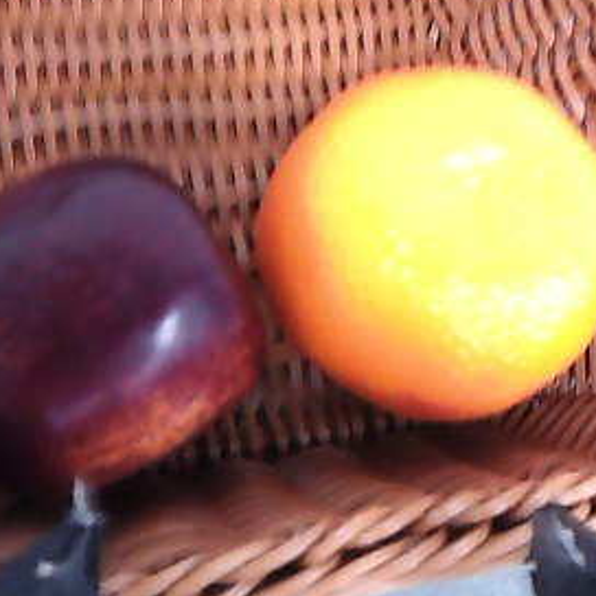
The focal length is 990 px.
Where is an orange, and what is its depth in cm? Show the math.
Pixel: (441, 224)
Edge pixels: (314, 123), (572, 360)
Apparent size = sqrt((572 - 314)^2 + (360 - 123)^2) = 350 px
Real size ≈ 7.2 cm
Depth = focal length * real size / apparent size = 990 * 7.2 / 350 = 20.4 cm
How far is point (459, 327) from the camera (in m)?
0.188
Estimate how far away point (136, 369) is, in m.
0.174
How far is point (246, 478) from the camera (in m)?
0.213
